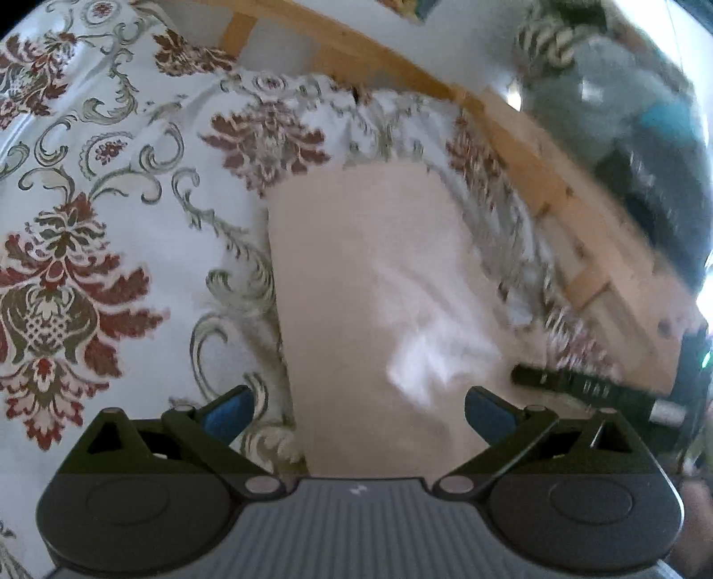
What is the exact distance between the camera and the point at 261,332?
230 millimetres

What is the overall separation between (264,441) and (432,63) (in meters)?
0.828

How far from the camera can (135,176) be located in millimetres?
235

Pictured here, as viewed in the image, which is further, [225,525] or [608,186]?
[608,186]

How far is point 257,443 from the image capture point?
7.16 inches

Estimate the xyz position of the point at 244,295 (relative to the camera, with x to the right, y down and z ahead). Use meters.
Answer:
(-0.087, -0.010, 0.240)

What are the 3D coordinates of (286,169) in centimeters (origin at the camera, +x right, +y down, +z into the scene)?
(-8.8, -16.6, 36.4)

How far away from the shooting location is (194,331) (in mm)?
198

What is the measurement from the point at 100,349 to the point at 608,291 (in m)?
0.678

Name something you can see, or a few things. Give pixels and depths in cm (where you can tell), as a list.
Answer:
- beige garment [369,284]
- white bedspread [146,250]: 21.3 cm

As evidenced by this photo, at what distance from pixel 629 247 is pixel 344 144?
0.511 meters

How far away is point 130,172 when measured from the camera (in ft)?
0.759

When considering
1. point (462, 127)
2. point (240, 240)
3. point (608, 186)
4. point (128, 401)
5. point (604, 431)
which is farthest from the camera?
point (462, 127)

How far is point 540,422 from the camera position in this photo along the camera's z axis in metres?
0.081

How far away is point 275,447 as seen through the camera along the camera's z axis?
18.6cm

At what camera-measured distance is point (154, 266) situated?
8.23 inches

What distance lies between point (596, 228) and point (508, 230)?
0.562 feet

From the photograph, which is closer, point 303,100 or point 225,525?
point 225,525
